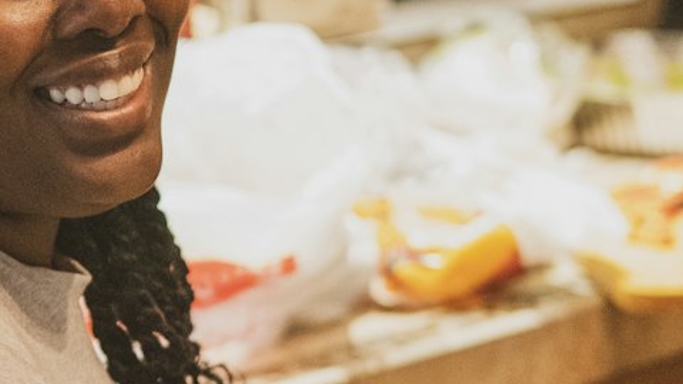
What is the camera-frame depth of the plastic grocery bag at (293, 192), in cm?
220.3
